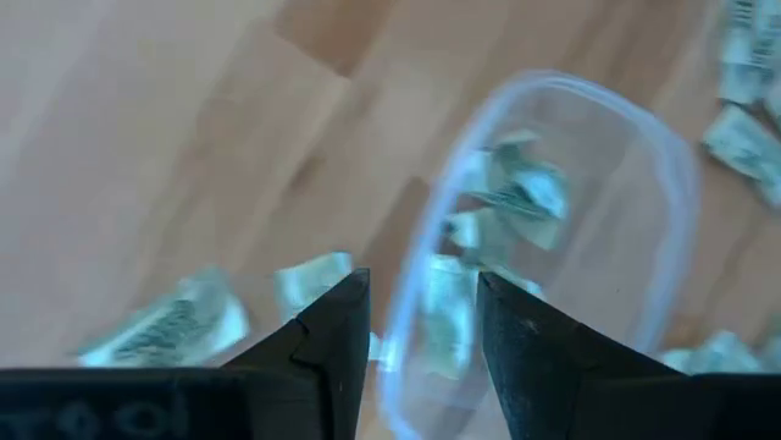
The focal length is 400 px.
Operator: How far off are the gripper fingertips from the pale green sachet located at 193,323 (centimetres)? Reply in plain English.
Robot: 10.6 cm, roughly.
